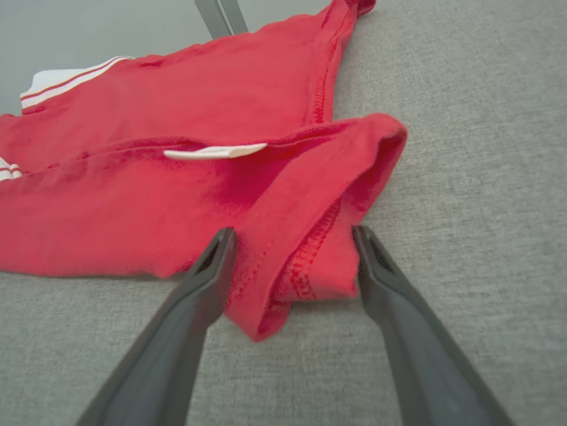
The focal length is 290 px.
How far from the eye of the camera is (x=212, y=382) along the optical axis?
101 millimetres

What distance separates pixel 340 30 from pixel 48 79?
36.9cm

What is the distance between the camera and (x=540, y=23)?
15.6 centimetres

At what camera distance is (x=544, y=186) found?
10.3 centimetres

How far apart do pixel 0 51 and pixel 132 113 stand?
72.4 cm

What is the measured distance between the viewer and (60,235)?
16.2cm

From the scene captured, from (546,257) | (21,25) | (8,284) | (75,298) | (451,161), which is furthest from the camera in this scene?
(21,25)

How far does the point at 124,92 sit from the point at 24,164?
0.108m

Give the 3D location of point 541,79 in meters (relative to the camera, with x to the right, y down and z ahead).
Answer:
(0.120, -0.062, 0.131)

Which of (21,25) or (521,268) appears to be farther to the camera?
(21,25)

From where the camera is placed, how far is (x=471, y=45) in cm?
16.1

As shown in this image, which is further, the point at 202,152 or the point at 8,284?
the point at 8,284

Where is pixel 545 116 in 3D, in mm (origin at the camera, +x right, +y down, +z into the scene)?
(110, -41, 119)

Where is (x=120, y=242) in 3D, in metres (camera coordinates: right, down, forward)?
(-0.080, 0.015, 0.143)

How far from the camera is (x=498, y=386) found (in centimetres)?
7.8

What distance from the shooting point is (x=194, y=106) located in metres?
0.197

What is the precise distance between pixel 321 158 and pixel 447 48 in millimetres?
121

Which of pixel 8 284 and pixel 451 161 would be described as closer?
pixel 451 161

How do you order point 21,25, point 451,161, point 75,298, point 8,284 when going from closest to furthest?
1. point 451,161
2. point 75,298
3. point 8,284
4. point 21,25

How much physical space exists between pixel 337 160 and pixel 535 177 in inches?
2.90

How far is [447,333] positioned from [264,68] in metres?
0.196

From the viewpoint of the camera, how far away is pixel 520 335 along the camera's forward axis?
3.23 inches

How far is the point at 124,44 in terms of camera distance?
0.606 m
